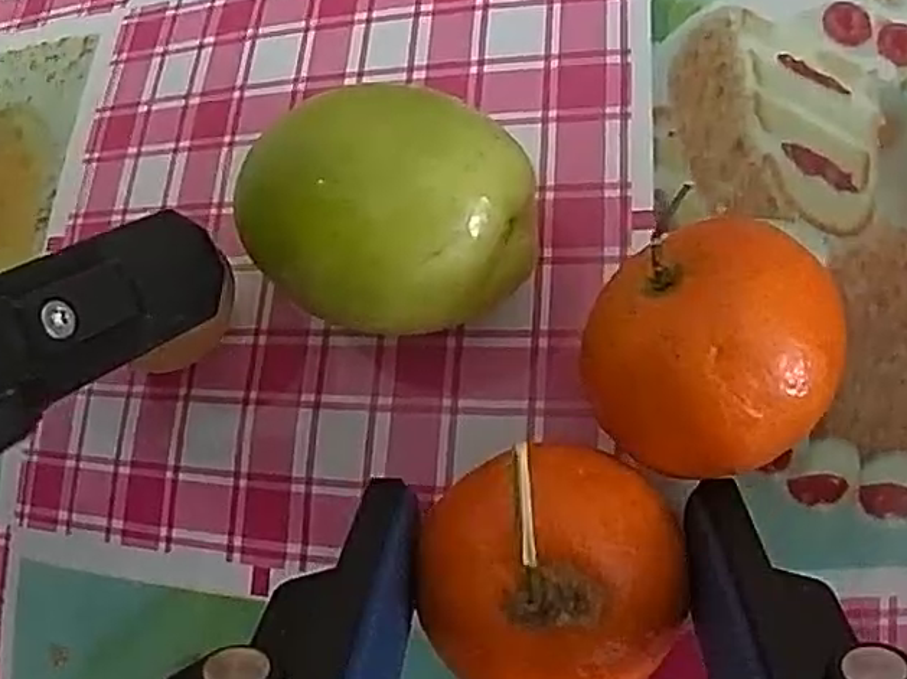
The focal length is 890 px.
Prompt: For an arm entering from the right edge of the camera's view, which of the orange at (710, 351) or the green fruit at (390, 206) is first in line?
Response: the orange

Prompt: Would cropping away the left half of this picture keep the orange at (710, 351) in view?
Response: yes

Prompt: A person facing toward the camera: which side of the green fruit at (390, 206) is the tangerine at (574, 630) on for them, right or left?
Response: left

